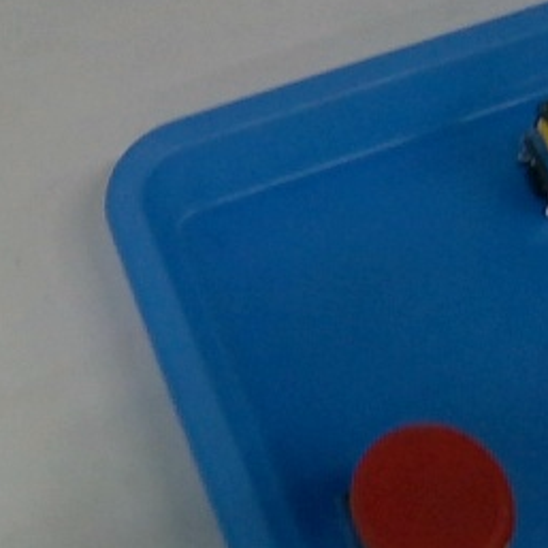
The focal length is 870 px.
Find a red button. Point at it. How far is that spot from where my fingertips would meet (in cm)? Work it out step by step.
Where the fingertips would meet: pixel (278, 434), depth ≈ 10.0 cm
Red button: pixel (433, 510), depth ≈ 20.5 cm
Ahead = object depth - fingertip depth = 20.5 - 10.0 = 10.5 cm
Right of the fingertips ≈ 4.6 cm
Down from the fingertips ≈ 4.2 cm
Straight-line distance = √(ahead² + right² + down²) = √(10.5² + 4.6² + 4.2²) = 12.2 cm
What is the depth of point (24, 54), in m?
0.396
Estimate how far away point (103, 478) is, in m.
0.288
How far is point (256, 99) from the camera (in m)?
0.334
